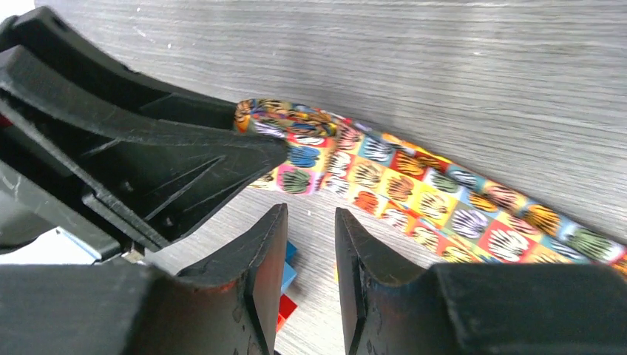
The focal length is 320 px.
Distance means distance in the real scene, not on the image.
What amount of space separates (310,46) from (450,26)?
93 mm

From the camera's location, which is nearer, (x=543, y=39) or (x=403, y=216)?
(x=543, y=39)

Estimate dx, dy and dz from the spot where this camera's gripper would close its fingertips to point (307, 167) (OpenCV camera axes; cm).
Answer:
(-0.2, -2.3, 4.1)

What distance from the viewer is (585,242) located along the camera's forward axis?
15.9 cm

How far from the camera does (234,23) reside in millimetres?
256

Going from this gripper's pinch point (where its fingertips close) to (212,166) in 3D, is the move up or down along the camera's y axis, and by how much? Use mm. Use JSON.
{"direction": "up", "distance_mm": 23}

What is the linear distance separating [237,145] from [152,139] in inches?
1.58

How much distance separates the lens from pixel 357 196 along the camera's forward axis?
222mm

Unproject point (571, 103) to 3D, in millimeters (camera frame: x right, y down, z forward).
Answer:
(127, -37, 156)

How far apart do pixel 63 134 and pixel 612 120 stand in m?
0.237

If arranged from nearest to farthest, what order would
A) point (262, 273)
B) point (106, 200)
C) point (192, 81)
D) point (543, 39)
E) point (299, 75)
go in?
1. point (262, 273)
2. point (106, 200)
3. point (543, 39)
4. point (299, 75)
5. point (192, 81)

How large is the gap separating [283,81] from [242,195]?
0.116m

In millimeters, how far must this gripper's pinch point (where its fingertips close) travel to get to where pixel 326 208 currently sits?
106

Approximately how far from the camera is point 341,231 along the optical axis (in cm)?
11.6

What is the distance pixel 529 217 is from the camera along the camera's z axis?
0.570 feet

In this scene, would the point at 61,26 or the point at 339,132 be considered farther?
the point at 339,132

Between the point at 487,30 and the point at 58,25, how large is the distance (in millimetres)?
206

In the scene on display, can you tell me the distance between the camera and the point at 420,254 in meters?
0.221

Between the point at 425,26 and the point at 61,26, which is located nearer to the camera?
the point at 61,26

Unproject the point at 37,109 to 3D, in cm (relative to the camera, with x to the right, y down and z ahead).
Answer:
(-9.6, -2.4, 10.9)

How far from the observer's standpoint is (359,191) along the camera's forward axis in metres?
0.220

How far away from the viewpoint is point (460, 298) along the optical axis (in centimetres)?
3.2

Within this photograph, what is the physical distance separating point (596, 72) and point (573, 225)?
0.075 m

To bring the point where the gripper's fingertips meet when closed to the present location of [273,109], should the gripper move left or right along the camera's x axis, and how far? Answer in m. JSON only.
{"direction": "left", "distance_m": 0.020}

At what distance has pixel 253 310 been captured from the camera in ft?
0.241

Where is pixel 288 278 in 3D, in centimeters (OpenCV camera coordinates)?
(-2.2, 8.1, 25.8)

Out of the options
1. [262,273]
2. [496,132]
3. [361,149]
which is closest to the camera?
[262,273]
